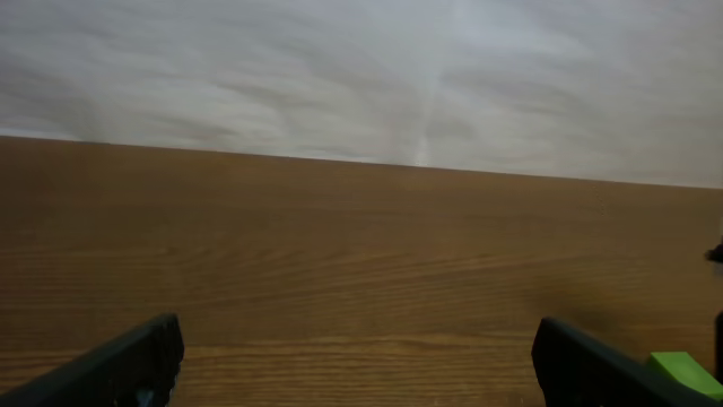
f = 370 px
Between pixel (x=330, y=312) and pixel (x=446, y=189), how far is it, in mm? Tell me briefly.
The distance from pixel (x=446, y=189) to pixel (x=330, y=312) is 352 millimetres.

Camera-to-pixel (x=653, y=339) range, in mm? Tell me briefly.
Relative to the camera, pixel (x=653, y=339) sits at a depth of 373 millimetres.

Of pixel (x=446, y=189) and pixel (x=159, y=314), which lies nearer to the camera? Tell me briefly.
Comparing pixel (x=446, y=189) and pixel (x=159, y=314), the smaller distance from the camera belongs to pixel (x=159, y=314).

